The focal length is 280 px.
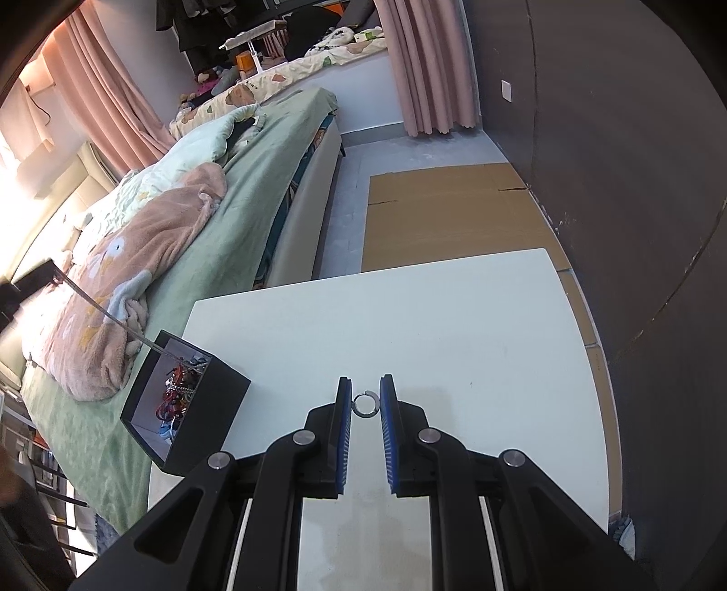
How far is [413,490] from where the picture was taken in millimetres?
66

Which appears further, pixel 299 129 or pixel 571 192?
pixel 299 129

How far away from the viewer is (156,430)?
0.24 metres

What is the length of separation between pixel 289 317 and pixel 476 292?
0.19m

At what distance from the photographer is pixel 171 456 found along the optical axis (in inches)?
6.56

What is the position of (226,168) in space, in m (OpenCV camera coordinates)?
(-0.380, -0.398, 0.639)

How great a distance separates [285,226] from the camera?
27.82 inches

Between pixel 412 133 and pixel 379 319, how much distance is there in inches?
57.63

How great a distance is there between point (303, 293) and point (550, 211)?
0.93 metres

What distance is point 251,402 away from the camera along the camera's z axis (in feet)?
0.80

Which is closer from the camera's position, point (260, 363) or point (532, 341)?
point (532, 341)

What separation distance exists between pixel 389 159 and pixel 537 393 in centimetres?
142.4

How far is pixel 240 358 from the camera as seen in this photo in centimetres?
27.5

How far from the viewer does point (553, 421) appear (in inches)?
6.32

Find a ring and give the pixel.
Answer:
(366, 405)

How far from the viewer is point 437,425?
0.19 meters

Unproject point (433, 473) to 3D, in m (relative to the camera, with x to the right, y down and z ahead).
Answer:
(0.020, 0.046, 0.068)

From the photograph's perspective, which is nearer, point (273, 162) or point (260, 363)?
point (260, 363)
